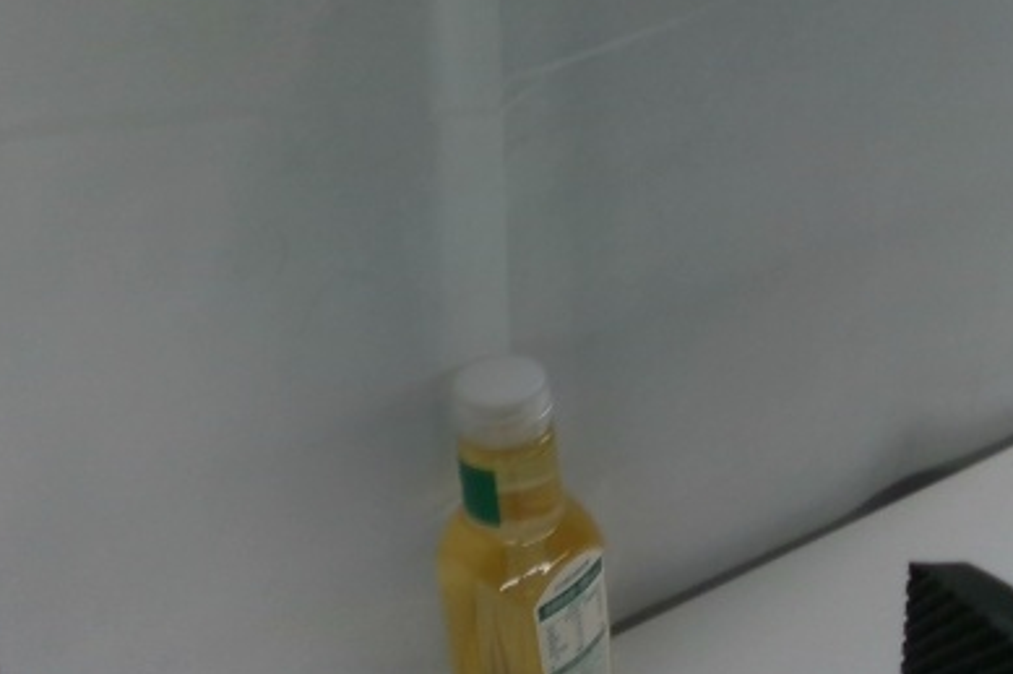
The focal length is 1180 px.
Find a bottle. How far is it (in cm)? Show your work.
Location: (519, 558)
Edges: (445, 529), (588, 519)
Size in pixels = √((588 - 445)² + (529 - 519)²) = 143 px
Actual size ≈ 5.8 cm
Depth = focal length · actual size / size in pixels = 1180 · 5.8 / 143 = 47.9 cm
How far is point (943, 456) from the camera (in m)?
0.68
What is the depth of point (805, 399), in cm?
59.3
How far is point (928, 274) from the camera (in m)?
0.60
